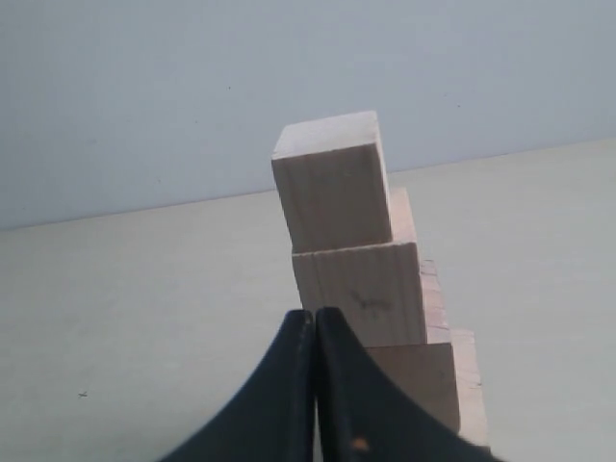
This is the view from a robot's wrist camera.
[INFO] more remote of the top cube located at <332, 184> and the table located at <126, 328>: table
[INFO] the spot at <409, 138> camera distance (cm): 67
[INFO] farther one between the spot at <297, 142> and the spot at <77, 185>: spot at <77, 185>
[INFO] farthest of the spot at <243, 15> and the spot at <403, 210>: spot at <243, 15>
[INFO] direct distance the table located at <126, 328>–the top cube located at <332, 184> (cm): 37
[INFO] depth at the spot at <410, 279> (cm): 18
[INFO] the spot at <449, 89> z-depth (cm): 64
